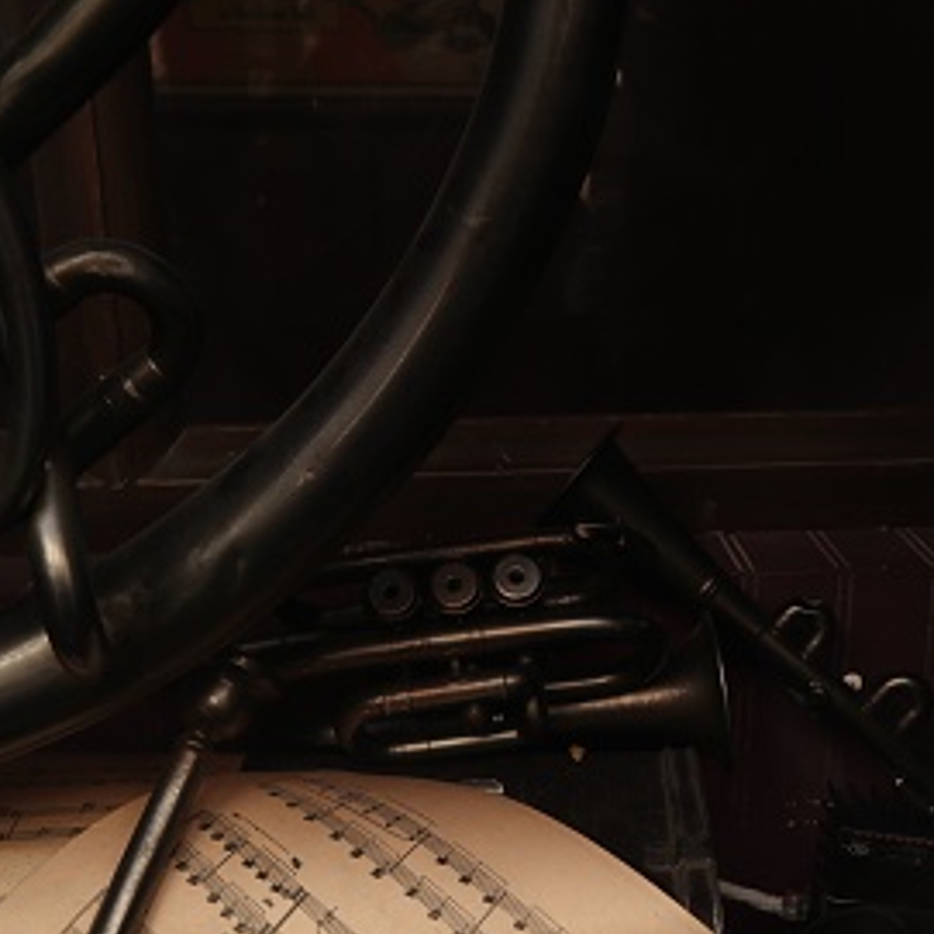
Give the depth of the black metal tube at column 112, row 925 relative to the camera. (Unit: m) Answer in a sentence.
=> The camera sees the black metal tube at column 112, row 925 at a depth of 0.754m.
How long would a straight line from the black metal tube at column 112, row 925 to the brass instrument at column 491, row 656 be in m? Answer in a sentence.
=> Measured in 3D, the distance from the black metal tube at column 112, row 925 to the brass instrument at column 491, row 656 is 0.244m.
